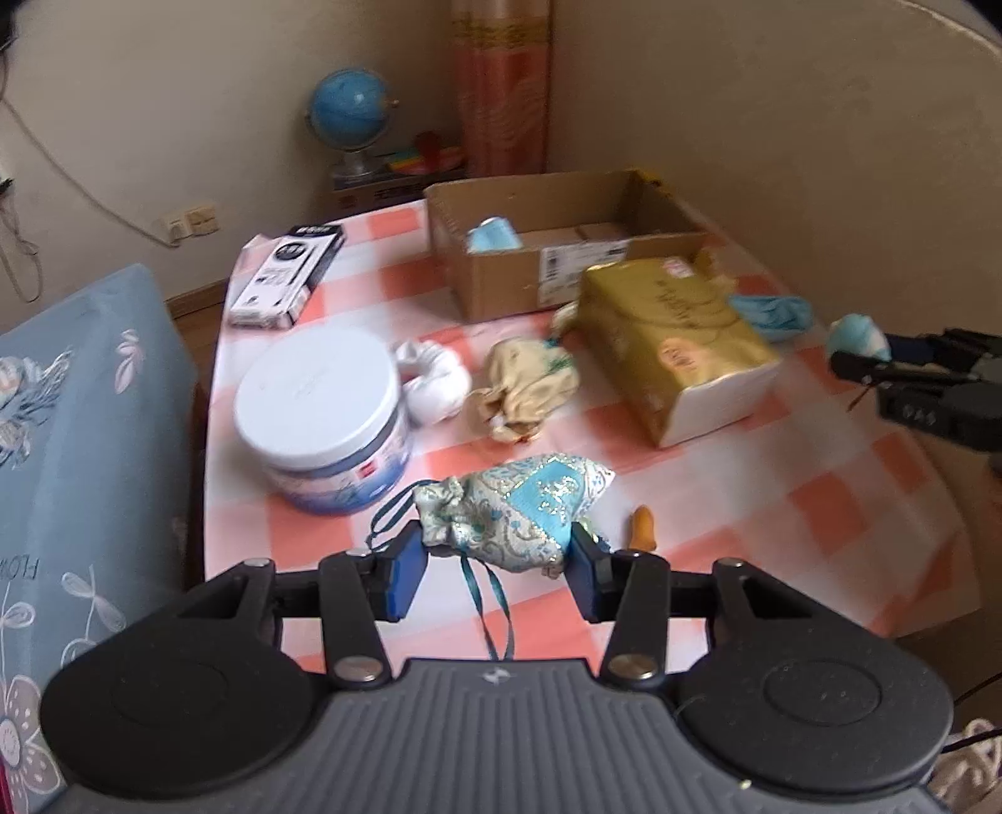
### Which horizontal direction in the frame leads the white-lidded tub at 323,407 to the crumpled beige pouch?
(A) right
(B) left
A

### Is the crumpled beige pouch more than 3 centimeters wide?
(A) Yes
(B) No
A

